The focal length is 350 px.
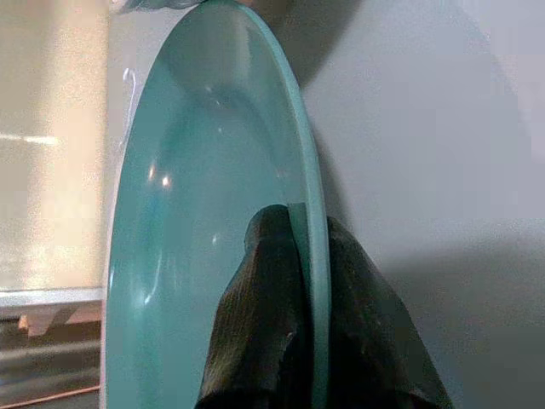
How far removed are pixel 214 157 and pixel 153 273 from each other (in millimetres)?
96

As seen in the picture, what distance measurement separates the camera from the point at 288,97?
0.072 m

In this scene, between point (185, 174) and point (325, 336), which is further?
point (185, 174)

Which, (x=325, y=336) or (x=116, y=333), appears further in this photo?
(x=116, y=333)

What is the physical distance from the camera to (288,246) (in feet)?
0.239

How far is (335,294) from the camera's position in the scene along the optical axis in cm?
6.2

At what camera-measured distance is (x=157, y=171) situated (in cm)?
20.7

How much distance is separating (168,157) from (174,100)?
0.036 m

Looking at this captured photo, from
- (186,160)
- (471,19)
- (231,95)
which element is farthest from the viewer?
(186,160)

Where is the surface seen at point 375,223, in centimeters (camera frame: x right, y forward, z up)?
(3.2, 10.7, -0.7)

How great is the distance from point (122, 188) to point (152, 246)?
0.041 m

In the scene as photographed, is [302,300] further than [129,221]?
No

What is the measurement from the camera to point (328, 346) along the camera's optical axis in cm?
6.0

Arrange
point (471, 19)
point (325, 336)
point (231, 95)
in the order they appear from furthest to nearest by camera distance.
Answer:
point (231, 95) → point (471, 19) → point (325, 336)

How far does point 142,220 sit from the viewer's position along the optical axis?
21.8 centimetres

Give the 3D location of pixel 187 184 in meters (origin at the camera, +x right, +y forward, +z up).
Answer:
(-0.045, 0.187, 0.009)

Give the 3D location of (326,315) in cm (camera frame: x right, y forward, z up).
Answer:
(1.0, 6.0, -2.0)

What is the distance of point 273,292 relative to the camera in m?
0.062

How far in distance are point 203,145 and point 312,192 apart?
11.1cm

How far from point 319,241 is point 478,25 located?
2.92 inches

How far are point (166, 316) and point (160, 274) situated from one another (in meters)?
0.025

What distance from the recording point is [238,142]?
0.447 feet

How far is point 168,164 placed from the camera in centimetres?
20.0
